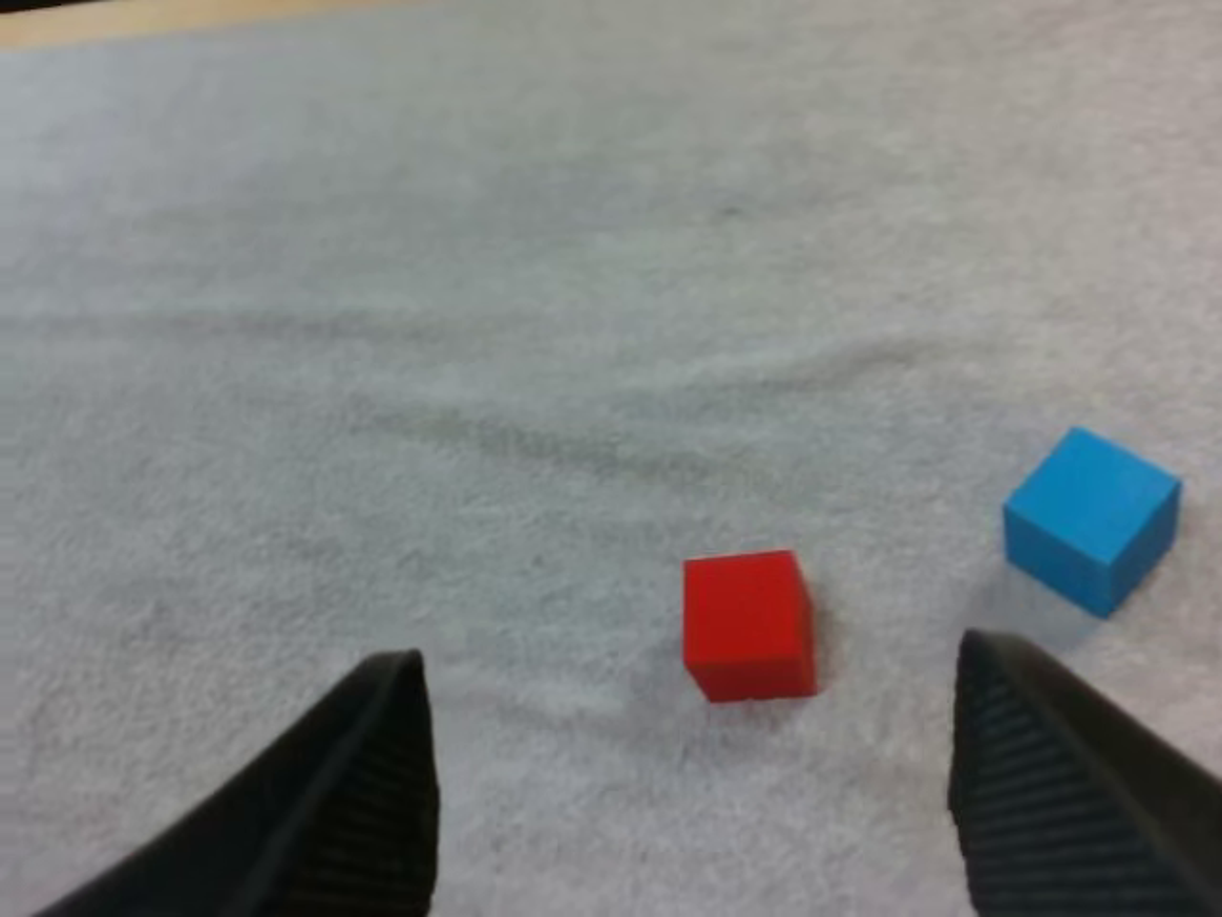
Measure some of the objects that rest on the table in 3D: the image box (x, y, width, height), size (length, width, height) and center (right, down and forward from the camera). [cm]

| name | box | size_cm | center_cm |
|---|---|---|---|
| blue cube | [1004, 428, 178, 189] | [4.3, 4.2, 3.9] | [16.2, 2.4, 39.2] |
| red cube | [684, 550, 133, 153] | [4.2, 4.1, 3.8] | [5.0, 6.1, 40.5] |

